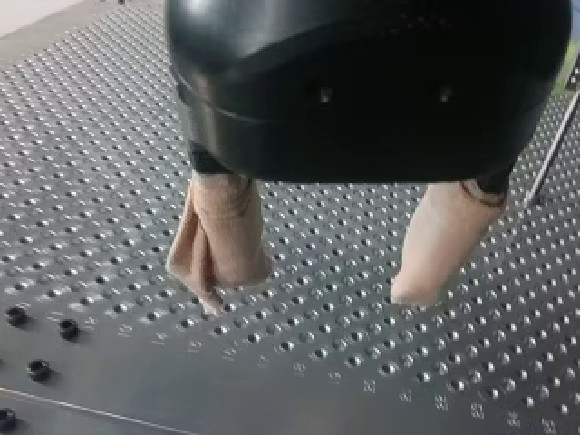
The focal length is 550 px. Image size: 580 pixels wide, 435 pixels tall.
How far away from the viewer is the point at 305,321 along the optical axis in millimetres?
336

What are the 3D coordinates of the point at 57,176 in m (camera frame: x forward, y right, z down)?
(0.431, -0.179, -0.031)

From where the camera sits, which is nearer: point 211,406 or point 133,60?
point 211,406

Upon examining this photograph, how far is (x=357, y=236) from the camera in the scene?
41.9cm

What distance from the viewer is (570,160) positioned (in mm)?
598

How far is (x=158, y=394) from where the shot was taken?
0.28 meters

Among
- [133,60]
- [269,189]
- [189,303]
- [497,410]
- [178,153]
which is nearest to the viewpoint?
[497,410]

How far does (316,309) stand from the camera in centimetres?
34.7

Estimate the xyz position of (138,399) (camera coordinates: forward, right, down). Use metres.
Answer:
(0.275, -0.075, 0.091)

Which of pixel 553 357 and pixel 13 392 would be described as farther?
pixel 553 357

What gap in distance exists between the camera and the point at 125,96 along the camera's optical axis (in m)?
0.56

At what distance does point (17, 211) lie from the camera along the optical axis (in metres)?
0.39

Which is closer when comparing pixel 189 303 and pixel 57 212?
pixel 189 303

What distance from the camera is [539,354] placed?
13.44 inches

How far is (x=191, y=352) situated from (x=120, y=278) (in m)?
0.07

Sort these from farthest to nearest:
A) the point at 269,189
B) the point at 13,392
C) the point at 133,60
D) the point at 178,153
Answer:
the point at 133,60 > the point at 178,153 > the point at 269,189 > the point at 13,392

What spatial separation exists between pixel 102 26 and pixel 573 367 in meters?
0.67

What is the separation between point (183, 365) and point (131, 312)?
50mm

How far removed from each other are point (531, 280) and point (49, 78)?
1.620 feet

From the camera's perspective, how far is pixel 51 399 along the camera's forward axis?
0.27 m

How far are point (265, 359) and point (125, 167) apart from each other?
22.7 cm

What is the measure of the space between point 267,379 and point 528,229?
0.28 meters

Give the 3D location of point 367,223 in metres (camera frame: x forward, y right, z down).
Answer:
(0.435, 0.061, 0.005)
